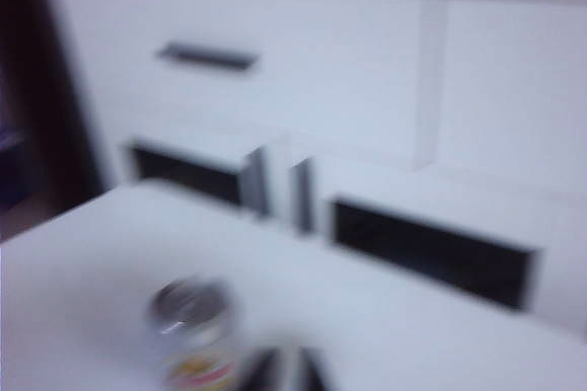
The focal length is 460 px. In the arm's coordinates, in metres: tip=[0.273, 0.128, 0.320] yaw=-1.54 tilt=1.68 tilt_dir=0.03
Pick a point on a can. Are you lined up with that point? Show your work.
Can: pixel (195, 342)
Going straight down, the gripper lands: below the image
Gap right in the image ≈ -0.089 m
Gap up in the image ≈ 0.161 m
Image right, in the arm's axes = (cos(yaw), sin(yaw)) = (cos(-1.54), sin(-1.54)) = (0.031, -1.000)
Image up, in the arm's axes = (-sin(yaw), cos(yaw)) = (1.000, 0.031)
Move = gap right × image right + gap up × image up = -0.089 × (0.031, -1.000) + 0.161 × (1.000, 0.031) = (0.158, 0.094) m
New position = tip + move = (0.273, 0.128) + (0.158, 0.094) = (0.431, 0.222) m
Length of the move = √(0.158² + 0.094²) = 0.184 m
Lined up (within 0.02 m)? 0.184 ≥ 0.02, so no
